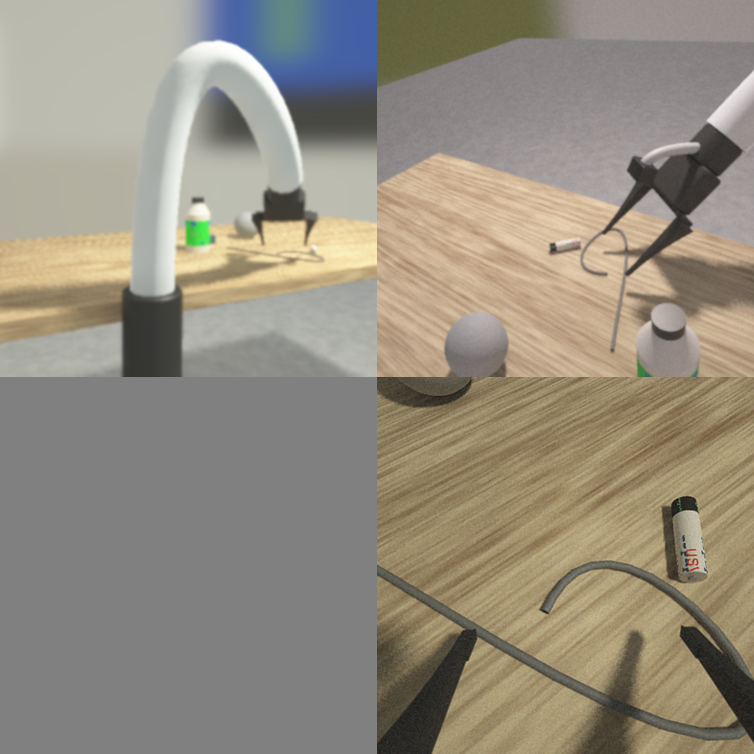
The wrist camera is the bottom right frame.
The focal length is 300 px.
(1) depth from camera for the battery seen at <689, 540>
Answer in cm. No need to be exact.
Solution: 17
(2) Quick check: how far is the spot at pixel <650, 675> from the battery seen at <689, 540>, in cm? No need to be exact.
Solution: 7
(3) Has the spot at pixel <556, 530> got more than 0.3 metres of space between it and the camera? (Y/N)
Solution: N
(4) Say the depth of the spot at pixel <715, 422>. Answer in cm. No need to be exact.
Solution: 24
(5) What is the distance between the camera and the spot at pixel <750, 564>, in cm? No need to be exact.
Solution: 18
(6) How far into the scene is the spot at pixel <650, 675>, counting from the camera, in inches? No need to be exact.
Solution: 6
